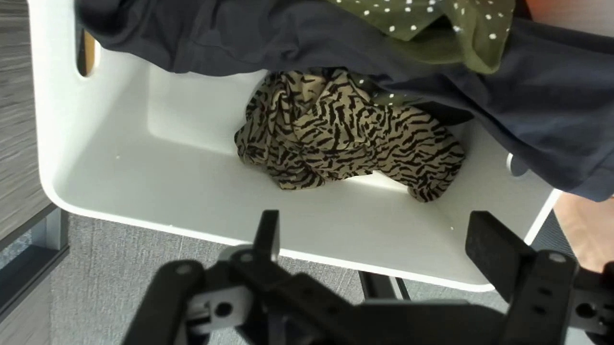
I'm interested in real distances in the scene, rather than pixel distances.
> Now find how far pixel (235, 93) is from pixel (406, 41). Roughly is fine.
20 cm
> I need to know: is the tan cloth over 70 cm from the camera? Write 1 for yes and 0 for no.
0
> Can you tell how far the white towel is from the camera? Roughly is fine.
No white towel in view, so I can't say.
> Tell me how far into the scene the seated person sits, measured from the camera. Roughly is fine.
I can't tell, because I don't see any seated person.
